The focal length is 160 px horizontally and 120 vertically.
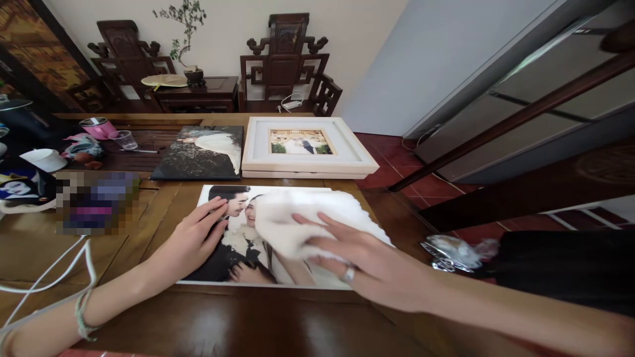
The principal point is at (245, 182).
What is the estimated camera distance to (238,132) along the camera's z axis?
481 millimetres

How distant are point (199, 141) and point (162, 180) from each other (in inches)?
7.03

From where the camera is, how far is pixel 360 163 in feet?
1.010

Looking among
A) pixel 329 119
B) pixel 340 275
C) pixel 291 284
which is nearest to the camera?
pixel 340 275

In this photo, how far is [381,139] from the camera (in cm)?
192.7

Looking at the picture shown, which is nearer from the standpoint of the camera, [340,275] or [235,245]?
[340,275]

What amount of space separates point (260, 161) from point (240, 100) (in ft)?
2.610

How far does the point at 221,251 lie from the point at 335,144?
0.376 metres

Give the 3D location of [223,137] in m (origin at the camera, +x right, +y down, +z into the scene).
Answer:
(-0.063, -0.172, 0.460)

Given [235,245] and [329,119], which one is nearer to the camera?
[235,245]

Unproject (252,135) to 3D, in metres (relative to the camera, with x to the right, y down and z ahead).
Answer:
(0.018, -0.150, 0.387)

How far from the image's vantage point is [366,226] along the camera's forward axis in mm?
218

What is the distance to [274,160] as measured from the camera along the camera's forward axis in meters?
0.324

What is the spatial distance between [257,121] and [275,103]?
0.930 metres

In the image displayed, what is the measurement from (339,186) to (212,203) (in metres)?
0.267

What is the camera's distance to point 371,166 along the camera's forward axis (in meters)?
0.301

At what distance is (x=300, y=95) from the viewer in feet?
3.783

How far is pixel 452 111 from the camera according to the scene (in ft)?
4.846

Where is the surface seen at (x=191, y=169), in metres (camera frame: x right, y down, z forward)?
(-0.122, -0.038, 0.358)

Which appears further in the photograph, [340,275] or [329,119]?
[329,119]

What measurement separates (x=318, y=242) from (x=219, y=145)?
0.369 metres

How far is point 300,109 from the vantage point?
116.3 cm

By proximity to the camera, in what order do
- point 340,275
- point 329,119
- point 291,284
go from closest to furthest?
point 340,275 → point 291,284 → point 329,119
